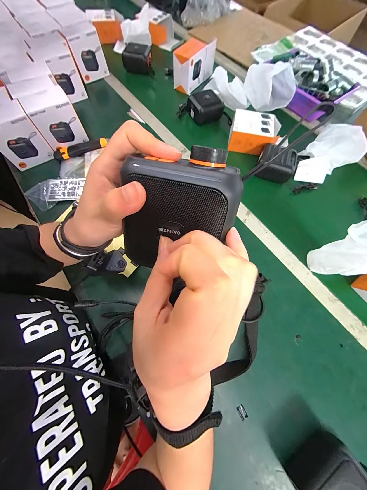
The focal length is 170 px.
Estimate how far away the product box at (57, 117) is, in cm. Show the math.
Endpoints: (38, 92), (67, 146)
Physical size ≈ 16.0 cm
Size in the image = √((67 − 38)² + (146 − 92)²) = 61 px
Depth = focal length × physical size ÷ size in the image = 170 × 16.0 ÷ 61 = 44.6 cm
